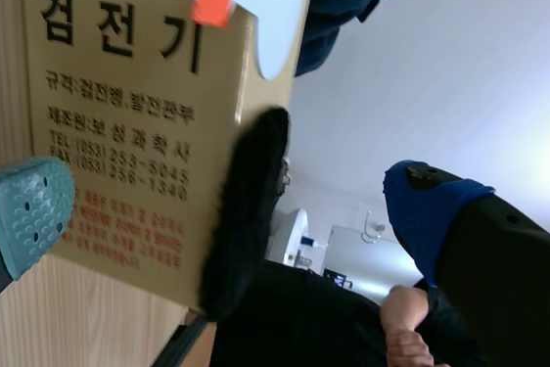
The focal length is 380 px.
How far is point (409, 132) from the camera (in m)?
1.693
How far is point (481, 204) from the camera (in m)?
0.080
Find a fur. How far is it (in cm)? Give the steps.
Pixel: (249, 214)
Edge pixels: (218, 320), (271, 108)
Size in pixels = √((271 − 218)² + (320 − 108)²) = 219 px
True size ≈ 10.1 cm
Distance from the camera = focal length × true size ÷ size in pixels = 380 × 10.1 ÷ 219 = 17.5 cm
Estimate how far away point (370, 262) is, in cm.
254.0
